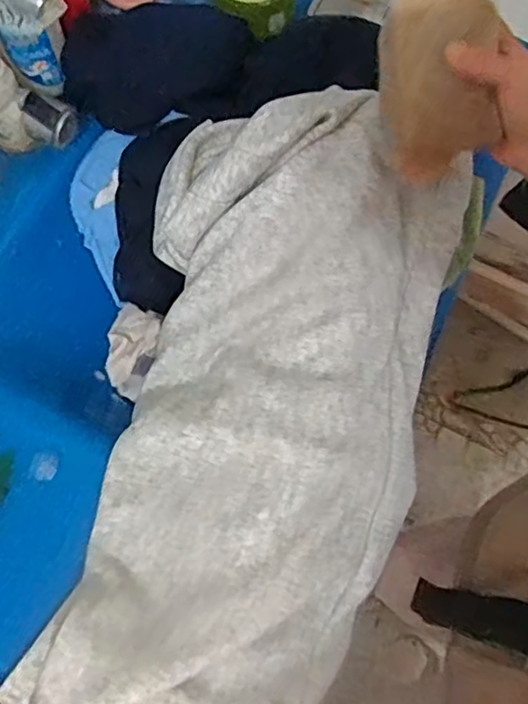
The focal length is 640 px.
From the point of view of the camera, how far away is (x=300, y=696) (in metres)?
0.471

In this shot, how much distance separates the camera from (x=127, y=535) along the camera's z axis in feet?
1.642

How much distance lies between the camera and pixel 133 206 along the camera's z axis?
644 mm

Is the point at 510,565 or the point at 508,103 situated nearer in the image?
the point at 508,103

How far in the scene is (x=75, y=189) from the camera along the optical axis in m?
0.657

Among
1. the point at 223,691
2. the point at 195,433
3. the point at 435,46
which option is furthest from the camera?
the point at 195,433

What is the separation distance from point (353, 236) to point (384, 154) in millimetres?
74

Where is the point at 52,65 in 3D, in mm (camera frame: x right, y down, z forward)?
(-213, -288, 609)

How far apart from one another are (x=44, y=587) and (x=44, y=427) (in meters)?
0.123

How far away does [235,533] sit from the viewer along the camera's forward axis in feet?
1.574

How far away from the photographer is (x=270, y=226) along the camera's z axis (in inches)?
21.15

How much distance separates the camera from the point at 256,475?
1.652 feet

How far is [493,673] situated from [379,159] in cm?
37.2

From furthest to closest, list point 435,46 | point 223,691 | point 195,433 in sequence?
1. point 195,433
2. point 223,691
3. point 435,46

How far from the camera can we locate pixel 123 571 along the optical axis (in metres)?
0.484

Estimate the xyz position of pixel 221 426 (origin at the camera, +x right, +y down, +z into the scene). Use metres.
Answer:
(-0.033, 0.055, 0.513)

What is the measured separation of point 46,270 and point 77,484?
22.0cm

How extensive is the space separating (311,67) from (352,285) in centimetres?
26.7

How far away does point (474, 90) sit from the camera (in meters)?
0.417

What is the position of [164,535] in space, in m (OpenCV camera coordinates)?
(-0.072, 0.130, 0.496)

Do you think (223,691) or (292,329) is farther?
(292,329)

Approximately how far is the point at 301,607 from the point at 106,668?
13.0 cm
